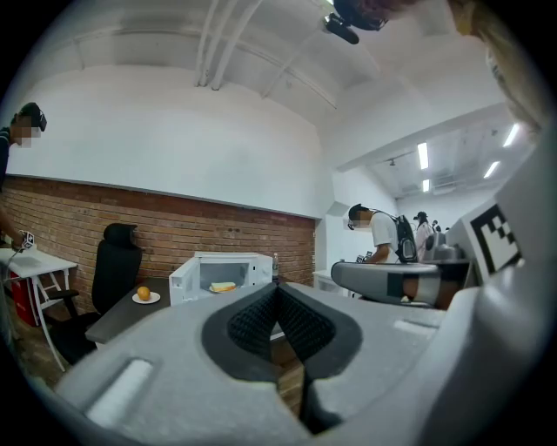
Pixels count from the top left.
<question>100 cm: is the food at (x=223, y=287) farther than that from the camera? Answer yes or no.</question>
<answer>no</answer>
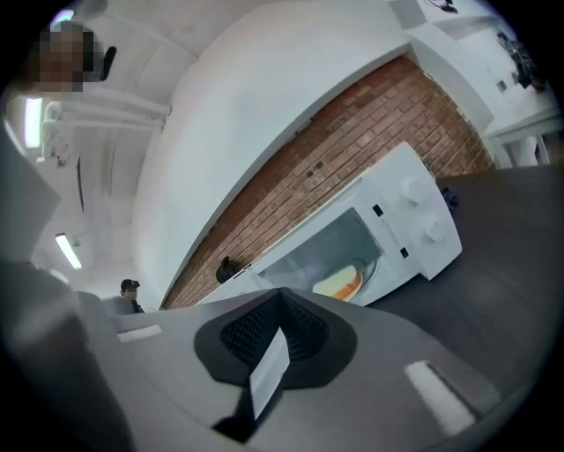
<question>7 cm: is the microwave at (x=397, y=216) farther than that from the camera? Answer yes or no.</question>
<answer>yes</answer>
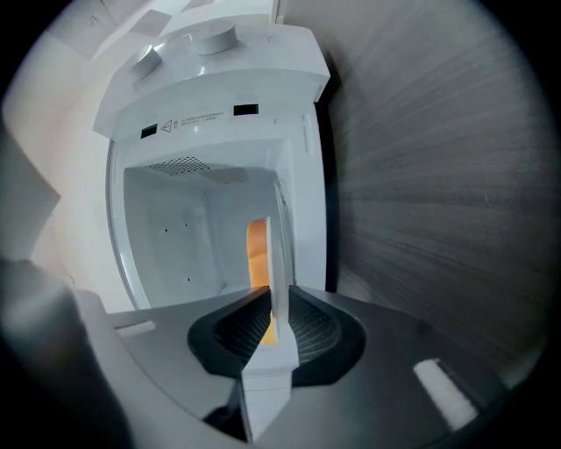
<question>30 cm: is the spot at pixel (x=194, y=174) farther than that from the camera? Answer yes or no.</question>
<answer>no</answer>
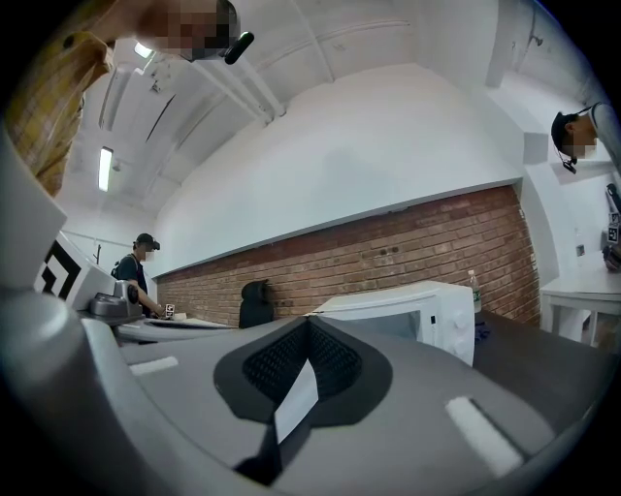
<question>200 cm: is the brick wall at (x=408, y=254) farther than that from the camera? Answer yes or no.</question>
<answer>no</answer>
